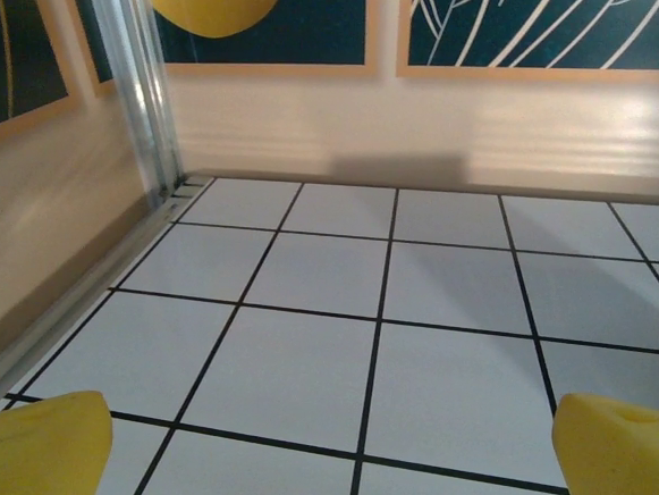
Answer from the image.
1. Now find how far the spot at (x=467, y=9) is from the spot at (x=68, y=181). (Unit: inches) Format: JSON
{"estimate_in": 15.5}
2. Please compute the straight-line distance between the spot at (x=554, y=176) and the spot at (x=68, y=243). (Unit: inches) Format: JSON
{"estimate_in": 19.0}
3. checking depth order, the spot at (x=48, y=92) or the spot at (x=554, y=176) nearer the camera? Format: JSON
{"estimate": "spot at (x=48, y=92)"}
4. What distance is there between the spot at (x=77, y=52) and the spot at (x=48, y=92) in inches? Format: JSON
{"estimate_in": 2.2}
5. How far from the camera would you say the spot at (x=467, y=9) is in inches? Format: JSON
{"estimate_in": 15.9}
6. I'm trying to figure out if the spot at (x=68, y=243) or the spot at (x=649, y=353) is closer to the camera. Which? Format: JSON
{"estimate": "spot at (x=649, y=353)"}
7. Need depth of the spot at (x=77, y=52) from the camera. (Unit: inches) Format: JSON
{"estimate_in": 15.9}
8. The spot at (x=68, y=181) is how far from the camera in inches? Format: JSON
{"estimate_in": 15.9}
